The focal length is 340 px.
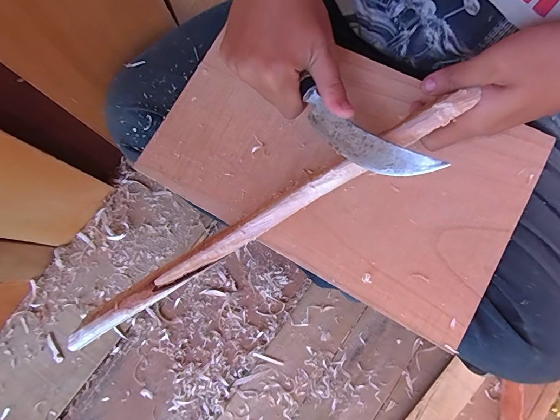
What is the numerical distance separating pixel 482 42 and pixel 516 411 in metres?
0.484

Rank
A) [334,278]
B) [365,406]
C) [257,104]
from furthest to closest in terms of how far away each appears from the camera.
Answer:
1. [365,406]
2. [257,104]
3. [334,278]

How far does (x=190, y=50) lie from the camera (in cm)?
37.4

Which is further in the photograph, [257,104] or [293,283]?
[293,283]

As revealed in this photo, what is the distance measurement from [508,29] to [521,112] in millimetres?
78

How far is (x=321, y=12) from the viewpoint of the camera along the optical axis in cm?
25.6

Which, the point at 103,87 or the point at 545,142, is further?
the point at 103,87

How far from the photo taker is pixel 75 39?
1.146ft

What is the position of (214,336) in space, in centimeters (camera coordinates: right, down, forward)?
(-9.8, 18.8, 50.8)

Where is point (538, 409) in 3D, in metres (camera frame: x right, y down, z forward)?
(0.365, 0.283, 0.483)

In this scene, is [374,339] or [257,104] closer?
[257,104]

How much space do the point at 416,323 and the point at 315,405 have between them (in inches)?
11.23

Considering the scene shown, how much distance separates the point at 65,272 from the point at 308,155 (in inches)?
17.07

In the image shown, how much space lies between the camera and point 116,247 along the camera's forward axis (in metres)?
0.526

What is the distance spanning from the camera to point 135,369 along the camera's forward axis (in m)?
0.500

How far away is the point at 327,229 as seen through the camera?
0.305m

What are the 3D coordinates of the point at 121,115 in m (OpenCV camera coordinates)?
(-0.167, -0.099, 0.360)

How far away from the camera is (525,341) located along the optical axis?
280 millimetres

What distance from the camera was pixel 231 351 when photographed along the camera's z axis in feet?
1.653

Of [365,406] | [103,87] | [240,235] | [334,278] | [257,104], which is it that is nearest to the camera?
[240,235]

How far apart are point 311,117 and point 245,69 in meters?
0.062

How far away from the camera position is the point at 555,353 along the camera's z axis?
0.899ft

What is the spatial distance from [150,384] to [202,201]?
33.6cm
